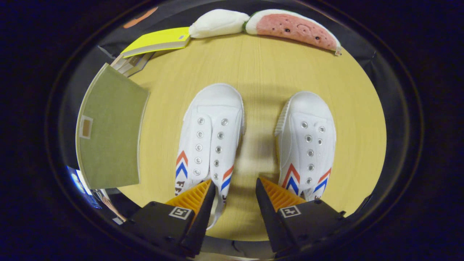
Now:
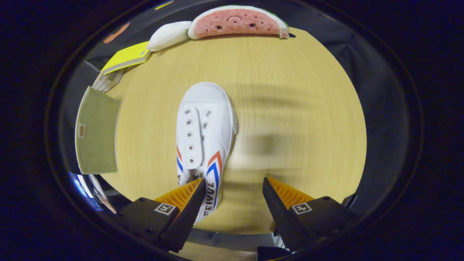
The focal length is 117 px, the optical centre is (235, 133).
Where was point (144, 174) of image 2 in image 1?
hidden
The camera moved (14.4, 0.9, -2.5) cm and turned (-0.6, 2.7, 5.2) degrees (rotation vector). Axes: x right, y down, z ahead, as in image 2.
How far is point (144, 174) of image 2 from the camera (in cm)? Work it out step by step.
In image 1: hidden, so can't triangulate
Depth ≈ 17.9 cm
